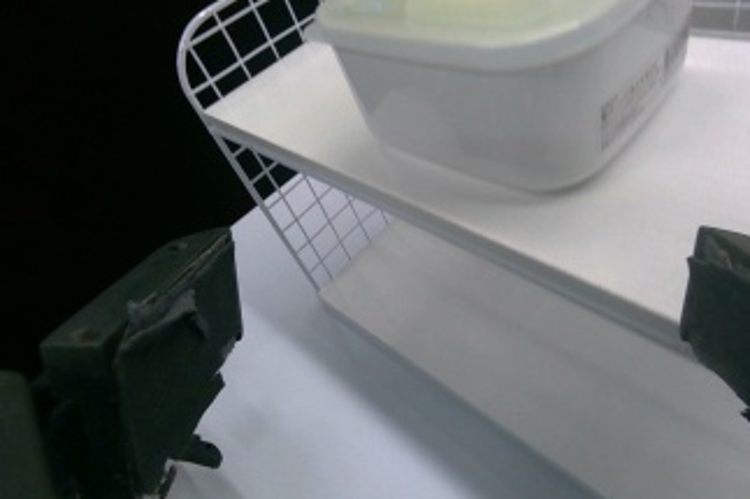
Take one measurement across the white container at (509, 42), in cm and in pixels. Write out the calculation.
True size ≈ 12.7 cm
Edge pixels: (342, 66), (679, 66)
Size in pixels = 679 − 342 = 337 px
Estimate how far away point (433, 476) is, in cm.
32.2
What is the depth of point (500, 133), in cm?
16.4
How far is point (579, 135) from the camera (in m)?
0.158
